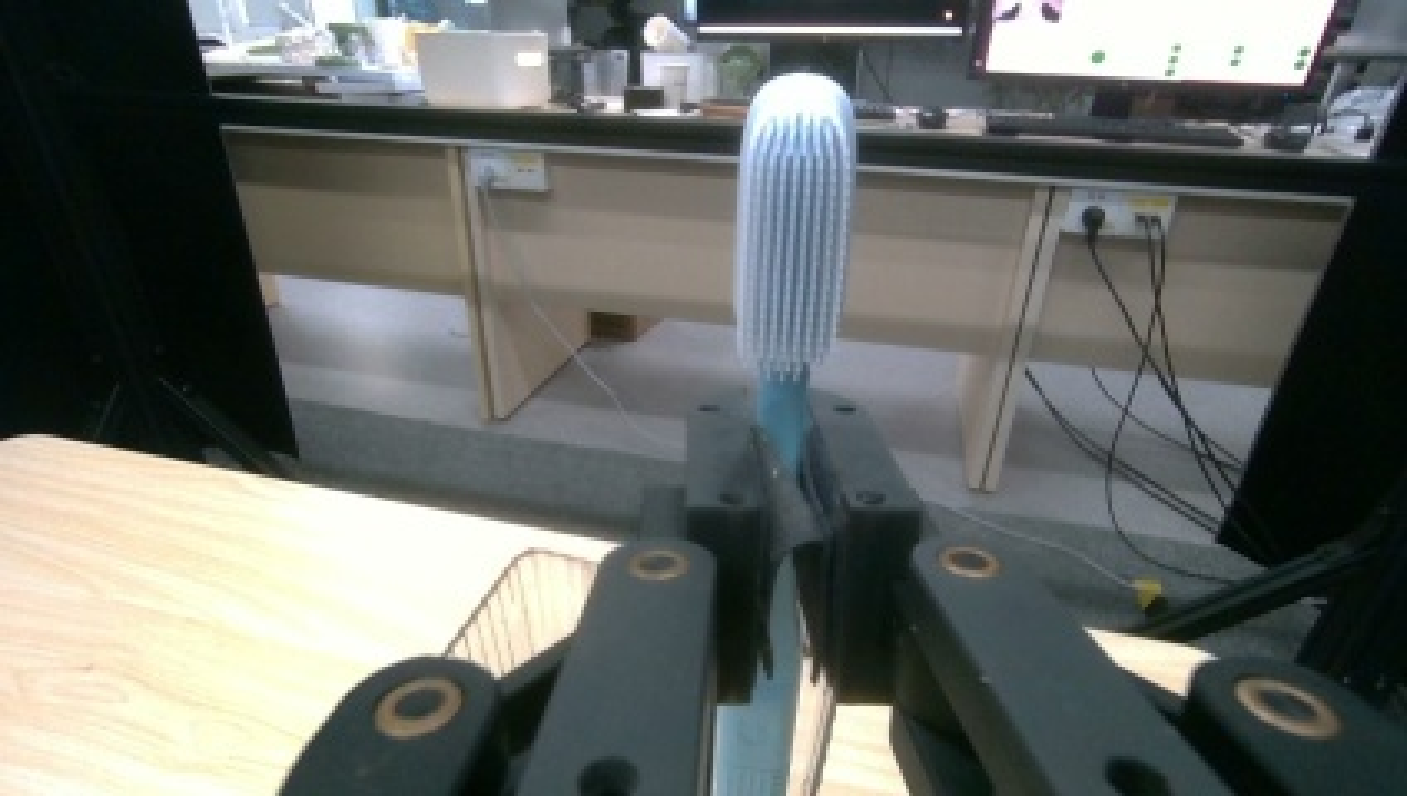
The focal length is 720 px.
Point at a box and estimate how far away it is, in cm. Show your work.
Location: (482, 64)
Edges: (419, 69), (545, 69)
Size in the image = 545 - 419 = 126 px
True size ≈ 24.6 cm
Depth = focal length · true size / size in the image = 720 · 24.6 / 126 = 140.6 cm
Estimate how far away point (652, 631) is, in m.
0.06
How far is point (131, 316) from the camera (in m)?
1.22
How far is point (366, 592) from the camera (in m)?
0.38
